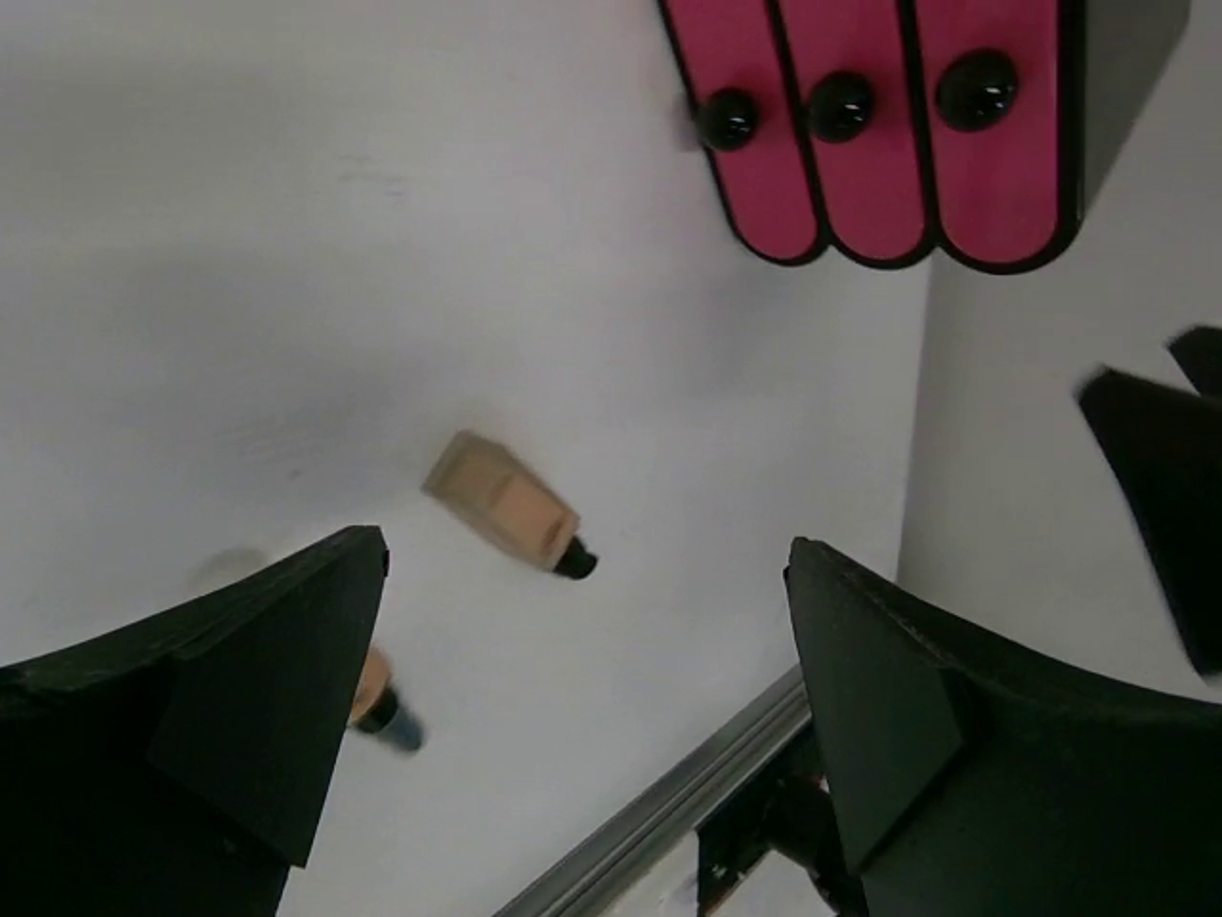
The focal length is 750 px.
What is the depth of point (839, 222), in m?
0.39
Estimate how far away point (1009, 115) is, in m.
0.30
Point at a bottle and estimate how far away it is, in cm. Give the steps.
Location: (482, 482)
Endpoints: (493, 542), (541, 480)
Span in pixels = √((541 - 493)² + (542 - 480)²) = 78 px
Actual span ≈ 3.4 cm
Depth = focal length · actual span / span in pixels = 750 · 3.4 / 78 = 32.7 cm
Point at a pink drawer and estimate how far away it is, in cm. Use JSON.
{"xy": [837, 39], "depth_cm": 32.2}
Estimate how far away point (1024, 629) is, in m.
0.76
